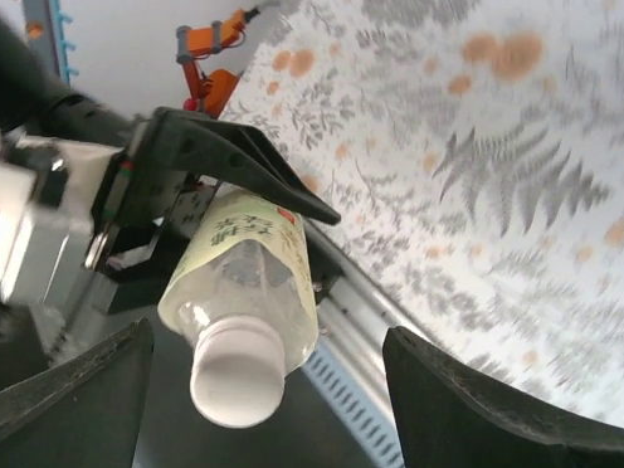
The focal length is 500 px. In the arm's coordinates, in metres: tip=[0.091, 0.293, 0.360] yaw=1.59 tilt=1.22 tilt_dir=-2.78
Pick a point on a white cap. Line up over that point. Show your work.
White cap: at (237, 375)
Where the gripper would land: (569, 362)
Offset right in the picture ≈ -0.012 m
Offset up in the picture ≈ -0.013 m
Picture right, in the arm's axes = (cos(yaw), sin(yaw)) = (cos(1.59), sin(1.59)) = (-0.019, 1.000)
Picture up, in the arm's axes = (-sin(yaw), cos(yaw)) = (-1.000, -0.019)
Move = offset right × picture right + offset up × picture up = -0.012 × (-0.019, 1.000) + (-0.013) × (-1.000, -0.019) = (0.013, -0.012) m
Goal = tip + move = (0.091, 0.293) + (0.013, -0.012) = (0.104, 0.281) m
Length of the move = √(0.013² + (-0.012)²) = 0.018 m
Already lined up (within 0.02 m)? 0.018 < 0.02, so yes
